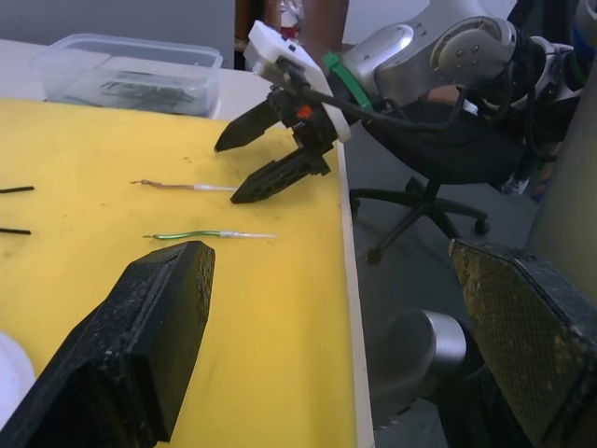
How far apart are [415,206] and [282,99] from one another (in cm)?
107.8

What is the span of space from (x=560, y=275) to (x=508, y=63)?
288 mm

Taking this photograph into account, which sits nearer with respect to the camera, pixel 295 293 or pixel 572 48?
pixel 295 293

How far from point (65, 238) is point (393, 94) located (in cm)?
26.9

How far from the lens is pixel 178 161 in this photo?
0.34 meters

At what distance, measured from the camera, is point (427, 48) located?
0.915ft

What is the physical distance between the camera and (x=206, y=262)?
9.1 cm

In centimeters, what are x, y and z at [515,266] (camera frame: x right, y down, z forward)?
(4.3, 0.8, 7.4)

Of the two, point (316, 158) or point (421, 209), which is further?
point (421, 209)

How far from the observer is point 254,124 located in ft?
1.13

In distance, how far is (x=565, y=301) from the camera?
64 millimetres

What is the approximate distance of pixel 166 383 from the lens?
0.06 metres

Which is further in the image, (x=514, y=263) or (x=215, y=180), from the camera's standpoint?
(x=215, y=180)

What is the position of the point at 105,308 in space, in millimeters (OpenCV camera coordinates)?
(-34, 14, 64)

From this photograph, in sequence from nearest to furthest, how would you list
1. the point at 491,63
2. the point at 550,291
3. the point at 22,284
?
the point at 550,291
the point at 22,284
the point at 491,63

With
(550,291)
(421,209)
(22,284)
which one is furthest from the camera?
(421,209)

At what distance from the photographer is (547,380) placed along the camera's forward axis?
0.06 m

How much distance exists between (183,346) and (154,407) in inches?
0.49

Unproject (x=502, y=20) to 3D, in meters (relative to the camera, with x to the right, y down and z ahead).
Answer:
(0.151, -0.156, 0.274)

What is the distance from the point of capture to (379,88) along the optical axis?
0.30 meters

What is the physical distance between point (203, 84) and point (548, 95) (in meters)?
0.35

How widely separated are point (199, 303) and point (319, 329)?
0.14 metres

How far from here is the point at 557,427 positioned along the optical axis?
0.06 m
